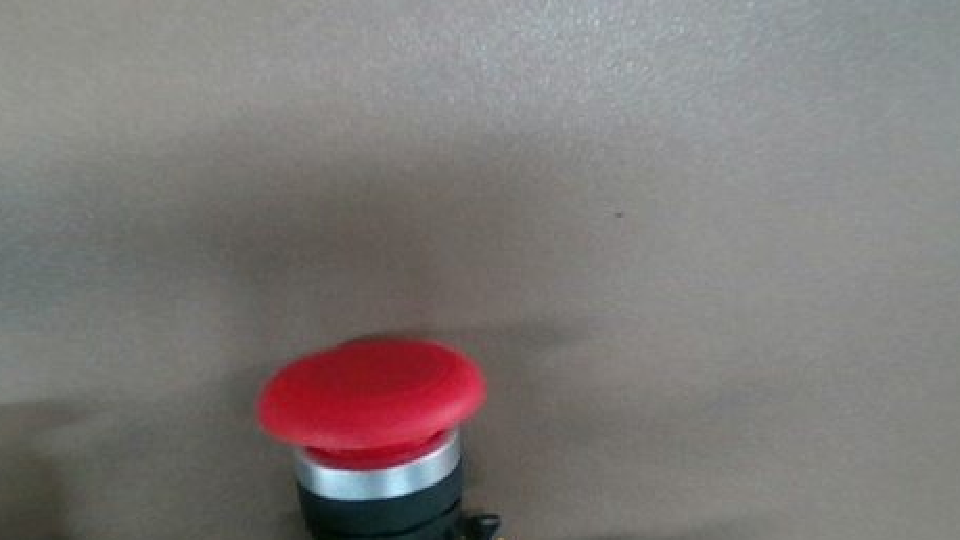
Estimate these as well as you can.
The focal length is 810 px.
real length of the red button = 1.5 in
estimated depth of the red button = 5.4 in
